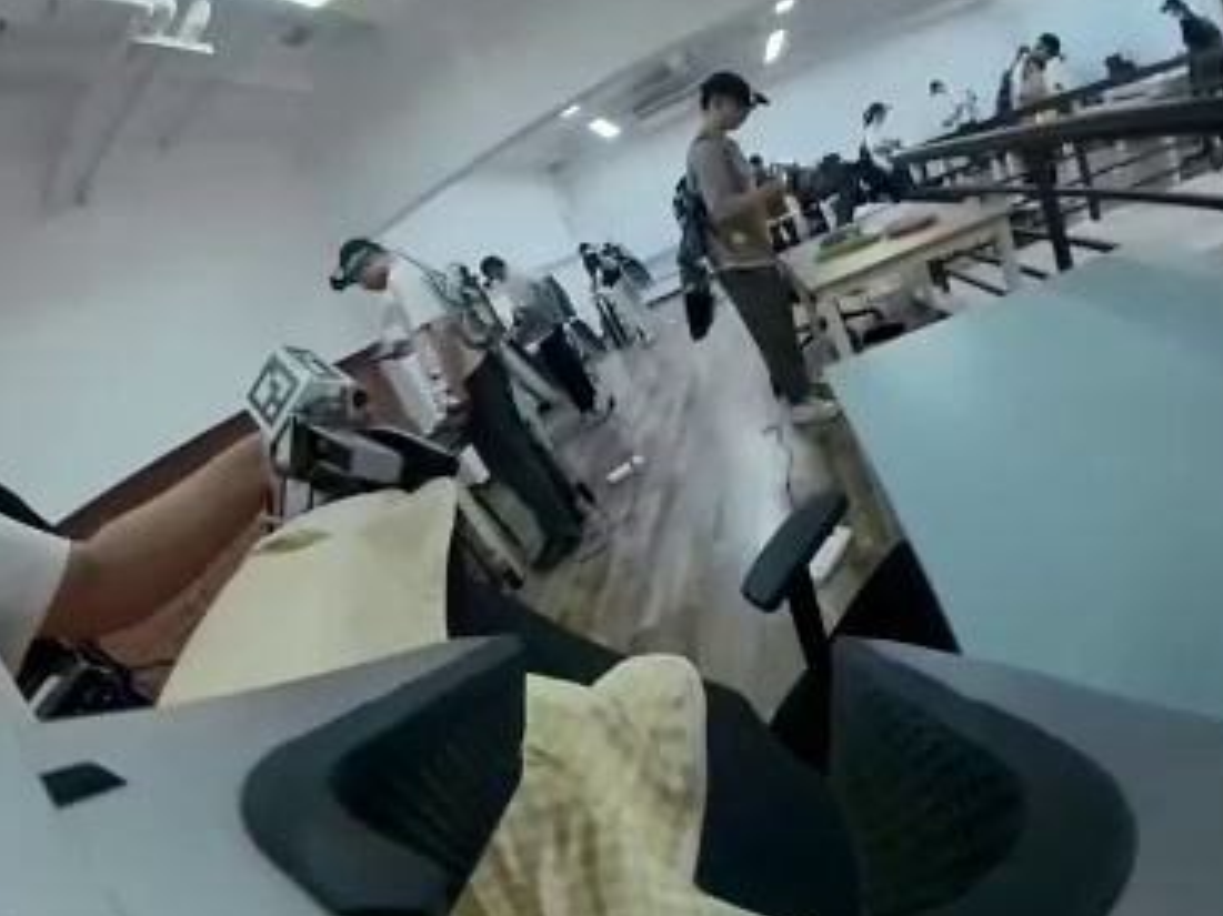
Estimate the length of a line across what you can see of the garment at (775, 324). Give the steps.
Real size ≈ 66.5 cm
Edges: (747, 269), (809, 391)
Size in pixels = √((809 − 747)² + (391 − 269)²) = 137 px
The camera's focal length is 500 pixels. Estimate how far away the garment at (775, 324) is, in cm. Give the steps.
Distance = focal length × real size / size in pixels = 500 × 66.5 / 137 = 242.7 cm
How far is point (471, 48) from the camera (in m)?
2.655
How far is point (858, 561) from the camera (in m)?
1.505
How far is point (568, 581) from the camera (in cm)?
221.6
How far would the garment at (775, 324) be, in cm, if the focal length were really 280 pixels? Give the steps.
Distance = focal length × real size / size in pixels = 280 × 66.5 / 137 = 135.9 cm
